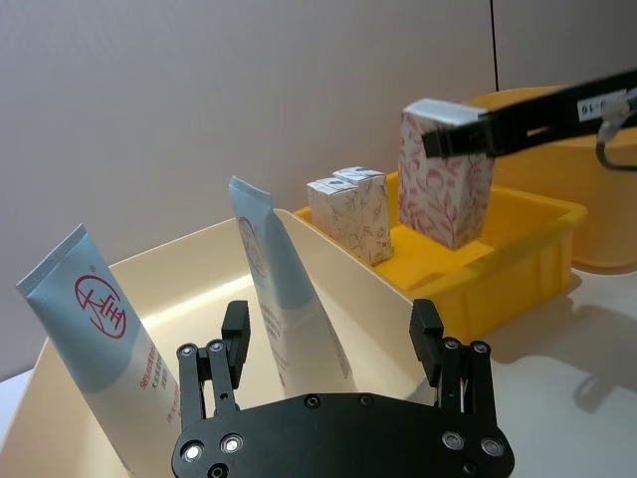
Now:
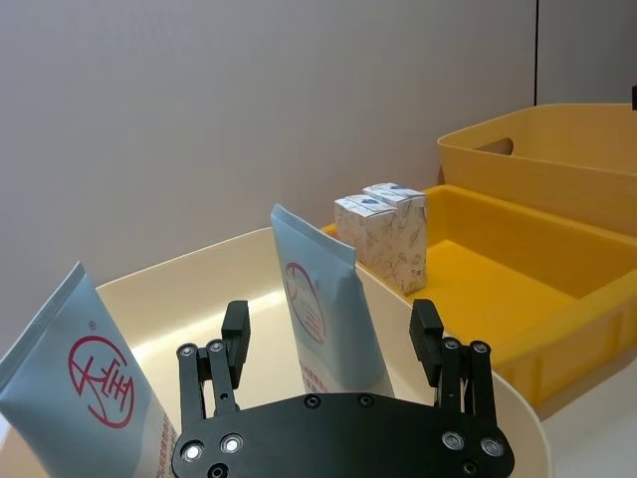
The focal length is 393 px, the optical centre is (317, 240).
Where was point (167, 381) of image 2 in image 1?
[166, 345]
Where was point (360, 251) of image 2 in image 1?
[328, 225]
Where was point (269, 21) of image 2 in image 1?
[241, 29]
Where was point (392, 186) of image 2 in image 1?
[357, 169]
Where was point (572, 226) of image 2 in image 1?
[510, 193]
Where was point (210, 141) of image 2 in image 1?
[196, 137]
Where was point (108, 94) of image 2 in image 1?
[106, 100]
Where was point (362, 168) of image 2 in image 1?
[336, 156]
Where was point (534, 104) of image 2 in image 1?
[497, 89]
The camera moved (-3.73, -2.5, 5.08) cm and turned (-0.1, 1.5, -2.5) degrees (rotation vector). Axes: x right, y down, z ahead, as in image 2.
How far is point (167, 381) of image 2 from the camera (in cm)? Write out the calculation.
Match in image 1: (166, 345)
Lens distortion: small
With the camera's turn undone = (166, 345) rotated by (0.1, -1.5, 2.5) degrees = (150, 338)
Disparity in y = 338 - 381 = -43 px
Pixels from centre = 338 - 240 = 98 px
Depth = (focal length · move down - pixels from centre · move ahead) / disparity = (393 · (-2.5) - 98 · 5.08) / (-43) = (-982.5 - 497.84) / (-43) = -1480.34 / (-43) = 34.4 cm
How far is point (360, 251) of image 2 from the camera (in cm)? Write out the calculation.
Match in image 1: (328, 225)
Lens distortion: small
With the camera's turn undone = (328, 225) rotated by (0.1, -1.5, 2.5) degrees = (318, 225)
Disparity in x = 318 - 360 = -42 px
Pixels from centre = 318 - 317 = 1 px
Depth = (focal length · move right - pixels from centre · move ahead) / disparity = (393 · (-3.73) - 1 · 5.08) / (-42) = (-1465.89 - 5.08) / (-42) = -1470.97 / (-42) = 35.0 cm
